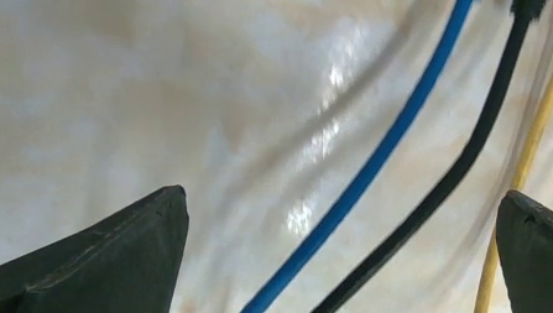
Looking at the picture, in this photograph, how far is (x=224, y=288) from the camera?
0.21m

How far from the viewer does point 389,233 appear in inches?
8.95

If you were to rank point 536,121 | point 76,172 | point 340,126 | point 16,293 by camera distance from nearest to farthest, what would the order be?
point 16,293, point 76,172, point 340,126, point 536,121

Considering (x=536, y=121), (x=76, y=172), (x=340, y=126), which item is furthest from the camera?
(x=536, y=121)

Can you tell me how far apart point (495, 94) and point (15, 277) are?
0.612ft

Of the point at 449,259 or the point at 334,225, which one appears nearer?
the point at 334,225

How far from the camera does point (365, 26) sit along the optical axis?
19.4cm

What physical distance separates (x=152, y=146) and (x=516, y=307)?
0.12 meters

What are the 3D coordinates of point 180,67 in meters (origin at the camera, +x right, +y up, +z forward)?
(-0.031, 0.030, 0.181)

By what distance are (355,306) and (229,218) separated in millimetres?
74

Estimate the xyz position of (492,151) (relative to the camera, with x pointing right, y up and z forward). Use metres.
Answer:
(0.096, 0.002, 0.229)

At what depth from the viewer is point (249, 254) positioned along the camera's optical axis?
0.21 meters

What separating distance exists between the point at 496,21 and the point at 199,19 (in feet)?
0.39

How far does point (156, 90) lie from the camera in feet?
0.60

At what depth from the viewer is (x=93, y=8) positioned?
16.9 cm

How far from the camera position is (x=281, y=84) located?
0.632 ft

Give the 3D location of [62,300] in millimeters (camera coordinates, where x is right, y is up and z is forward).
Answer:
(-34, -23, 90)

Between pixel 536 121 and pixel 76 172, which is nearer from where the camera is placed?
pixel 76 172

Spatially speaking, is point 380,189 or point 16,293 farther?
point 380,189

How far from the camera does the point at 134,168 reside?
18.9cm

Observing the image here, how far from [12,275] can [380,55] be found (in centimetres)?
14.7

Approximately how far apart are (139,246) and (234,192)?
0.08m

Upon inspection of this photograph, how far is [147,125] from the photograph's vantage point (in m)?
0.18
